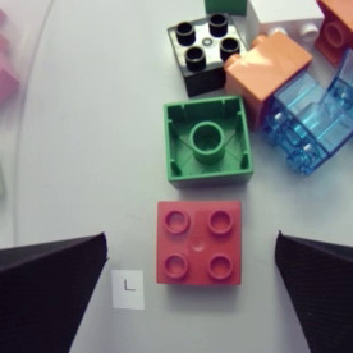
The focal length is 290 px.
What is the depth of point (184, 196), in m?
0.127
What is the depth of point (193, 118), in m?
0.119
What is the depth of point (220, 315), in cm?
11.3
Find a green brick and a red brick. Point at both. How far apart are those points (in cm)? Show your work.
Green brick: at (205, 139), depth: about 11.7 cm
Red brick: at (198, 242), depth: about 10.3 cm
Gap across the image: about 3.8 cm
Depth gap = 11.7 - 10.3 = 1.4 cm
Distance = sqrt(gap across the image^2 + depth gap^2) = sqrt(3.8^2 + 1.4^2) = 4.0 cm
